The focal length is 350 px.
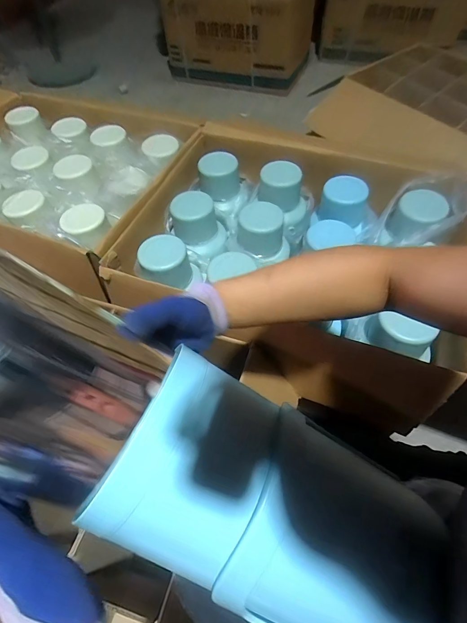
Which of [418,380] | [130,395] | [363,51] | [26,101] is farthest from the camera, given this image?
[363,51]

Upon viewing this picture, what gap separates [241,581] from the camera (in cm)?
23.9

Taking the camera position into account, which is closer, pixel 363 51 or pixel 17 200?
pixel 17 200

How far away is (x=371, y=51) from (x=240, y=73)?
0.949 m

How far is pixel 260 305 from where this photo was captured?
0.375 m

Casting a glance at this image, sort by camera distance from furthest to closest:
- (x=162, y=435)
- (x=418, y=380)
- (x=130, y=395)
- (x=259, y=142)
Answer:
(x=259, y=142) > (x=418, y=380) > (x=130, y=395) > (x=162, y=435)

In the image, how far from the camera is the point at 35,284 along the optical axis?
0.246 meters

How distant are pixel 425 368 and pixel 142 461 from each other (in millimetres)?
493

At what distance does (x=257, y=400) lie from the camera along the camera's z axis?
30.2 centimetres

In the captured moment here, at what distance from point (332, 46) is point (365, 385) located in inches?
97.83

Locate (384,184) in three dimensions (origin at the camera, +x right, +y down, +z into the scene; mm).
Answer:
(387, -326, 895)

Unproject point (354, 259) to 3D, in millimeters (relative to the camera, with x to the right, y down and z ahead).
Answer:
(130, -56, 373)

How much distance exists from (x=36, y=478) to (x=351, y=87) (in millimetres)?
1486

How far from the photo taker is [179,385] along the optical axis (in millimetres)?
248

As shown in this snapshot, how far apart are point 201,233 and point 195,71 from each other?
1.820 metres

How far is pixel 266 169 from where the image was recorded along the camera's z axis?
86.3 centimetres

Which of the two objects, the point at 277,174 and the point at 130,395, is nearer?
the point at 130,395

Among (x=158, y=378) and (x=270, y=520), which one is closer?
(x=270, y=520)

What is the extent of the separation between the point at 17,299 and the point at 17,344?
3.1 centimetres

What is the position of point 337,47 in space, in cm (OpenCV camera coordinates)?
(67.7, -170.8, 226.0)

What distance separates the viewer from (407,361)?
0.561 metres

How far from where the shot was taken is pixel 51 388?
23.0cm

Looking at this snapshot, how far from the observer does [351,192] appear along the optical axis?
2.679 feet
